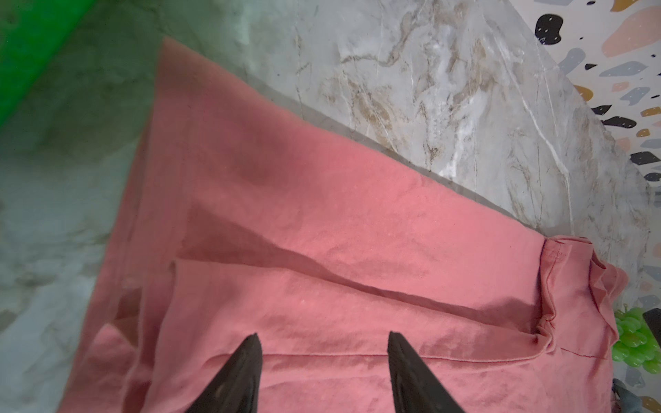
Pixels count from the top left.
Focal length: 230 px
Determine the additional camera distance of point (428, 53) over point (223, 240). (in millimetres) Leave out the unit.
Answer: 69
How far away from the viewer does point (312, 288) sit, in millimetres? Leave out the unit.
Answer: 149
What distance separates point (477, 192) from the camera, in millimetres? Leave out the unit.
Answer: 242
Quick one: depth of point (65, 302), in millimetres? Leave out the unit.
Answer: 110
How far does point (65, 302) sit from point (497, 131), in millimetres? Leave out the unit.
Answer: 367
Point (155, 27) is how far from the camera, in millimetres? Leave out the unit.
Answer: 121
